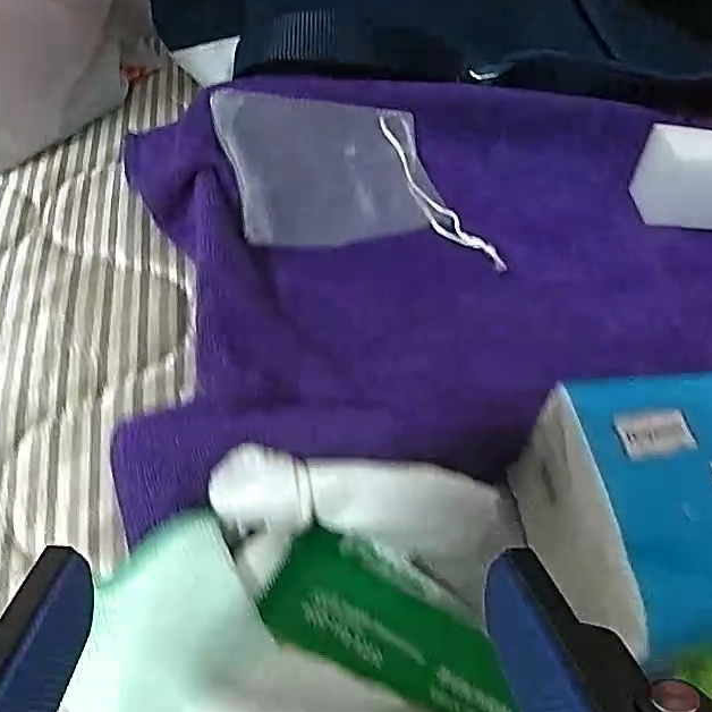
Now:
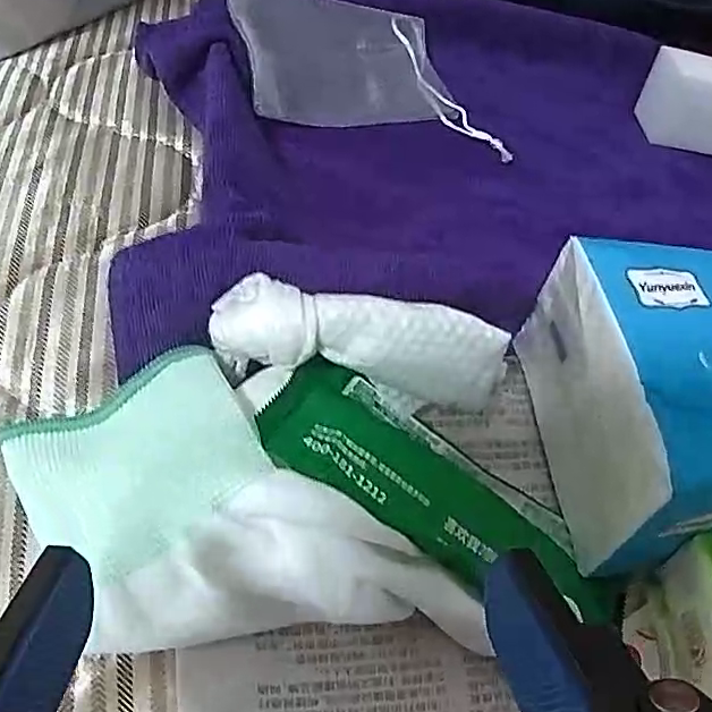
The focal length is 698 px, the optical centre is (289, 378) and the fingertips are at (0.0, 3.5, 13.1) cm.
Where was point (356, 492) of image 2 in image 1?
[353, 658]
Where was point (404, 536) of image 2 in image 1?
[400, 695]
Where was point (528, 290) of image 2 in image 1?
[520, 425]
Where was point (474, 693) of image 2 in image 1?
out of view
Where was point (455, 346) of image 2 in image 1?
[446, 500]
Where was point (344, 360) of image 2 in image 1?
[339, 522]
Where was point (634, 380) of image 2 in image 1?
[618, 539]
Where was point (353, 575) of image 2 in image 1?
out of view
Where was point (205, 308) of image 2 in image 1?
[204, 475]
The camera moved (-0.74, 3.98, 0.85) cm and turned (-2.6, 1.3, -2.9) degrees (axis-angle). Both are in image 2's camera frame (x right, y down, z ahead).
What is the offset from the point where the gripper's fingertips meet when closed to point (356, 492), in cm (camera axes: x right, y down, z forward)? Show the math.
Match in image 1: (353, 658)
Lens distortion: too large to triangulate
Depth by eye ≈ 17.6 cm
Right of the camera = (x - centre x) * depth / focal length = (356 - 289) * 17.6 / 698 = 1.7 cm
Down from the camera = (y - centre y) * depth / focal length = (492 - 378) * 17.6 / 698 = 2.9 cm
From the fingertips = (right, down, depth) - fingertips = (1.7, 2.9, 17.6) - (0.0, 3.5, 13.1) = (1.7, -0.6, 4.5) cm
Would the fingertips close on that exact spot? no
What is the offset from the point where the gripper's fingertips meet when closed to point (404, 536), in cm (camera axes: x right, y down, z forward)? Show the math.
Match in image 1: (400, 695)
Lens distortion: too large to triangulate
Depth by eye ≈ 17.3 cm
Right of the camera = (x - centre x) * depth / focal length = (404 - 289) * 17.3 / 698 = 2.9 cm
Down from the camera = (y - centre y) * depth / focal length = (536 - 378) * 17.3 / 698 = 3.9 cm
From the fingertips = (right, down, depth) - fingertips = (2.9, 3.9, 17.3) - (0.0, 3.5, 13.1) = (2.9, 0.4, 4.2) cm
Would the fingertips close on that exact spot? no
